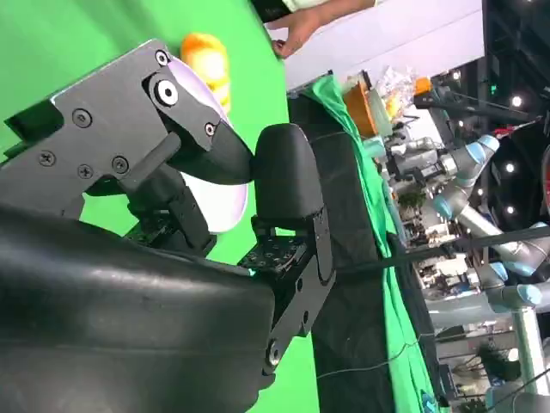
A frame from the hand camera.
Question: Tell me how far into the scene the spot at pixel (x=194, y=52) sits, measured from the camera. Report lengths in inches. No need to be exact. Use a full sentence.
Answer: The estimated depth of the spot at pixel (x=194, y=52) from the camera is 17 in.

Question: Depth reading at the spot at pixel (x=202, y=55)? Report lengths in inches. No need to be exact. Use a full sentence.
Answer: The spot at pixel (x=202, y=55) sits 17 in from the camera.

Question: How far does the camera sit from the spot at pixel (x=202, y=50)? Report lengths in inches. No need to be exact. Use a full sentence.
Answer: The spot at pixel (x=202, y=50) appears at a camera distance of 17 in.

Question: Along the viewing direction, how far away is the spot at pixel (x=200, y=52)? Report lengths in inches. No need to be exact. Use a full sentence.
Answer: The depth of the spot at pixel (x=200, y=52) is 17 in.

